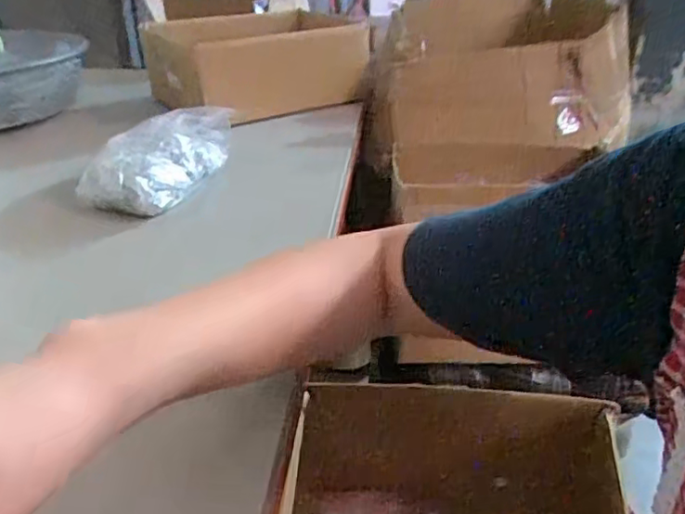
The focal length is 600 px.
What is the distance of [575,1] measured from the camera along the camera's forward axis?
138.6 centimetres

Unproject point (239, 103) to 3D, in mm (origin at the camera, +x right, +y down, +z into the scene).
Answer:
(-173, -259, 1007)

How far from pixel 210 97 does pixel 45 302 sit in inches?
19.38

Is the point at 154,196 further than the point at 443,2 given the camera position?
No

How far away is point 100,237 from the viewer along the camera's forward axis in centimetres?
60.0

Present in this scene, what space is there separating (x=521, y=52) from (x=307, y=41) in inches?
12.73

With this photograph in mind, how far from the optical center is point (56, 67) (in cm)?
86.2

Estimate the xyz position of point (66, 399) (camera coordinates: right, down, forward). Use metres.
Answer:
(-0.116, 0.060, 0.250)

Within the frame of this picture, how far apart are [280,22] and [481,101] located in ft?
1.29

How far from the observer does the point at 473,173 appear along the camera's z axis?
0.90 meters

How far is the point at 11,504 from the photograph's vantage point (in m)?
0.22

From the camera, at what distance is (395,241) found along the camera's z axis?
393 mm

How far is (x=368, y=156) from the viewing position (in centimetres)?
91.7

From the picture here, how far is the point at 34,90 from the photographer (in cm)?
87.2

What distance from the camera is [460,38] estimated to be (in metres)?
1.24

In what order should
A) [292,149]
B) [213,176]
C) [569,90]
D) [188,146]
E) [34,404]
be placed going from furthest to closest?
[569,90]
[292,149]
[213,176]
[188,146]
[34,404]

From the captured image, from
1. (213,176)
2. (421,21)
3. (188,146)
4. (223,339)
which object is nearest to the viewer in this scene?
(223,339)

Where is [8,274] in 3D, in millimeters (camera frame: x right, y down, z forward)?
(-325, 17, 583)

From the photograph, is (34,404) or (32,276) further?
(32,276)

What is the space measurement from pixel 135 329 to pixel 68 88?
74.8cm

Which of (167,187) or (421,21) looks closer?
(167,187)

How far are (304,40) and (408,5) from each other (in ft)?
0.84

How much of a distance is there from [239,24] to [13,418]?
0.95 m
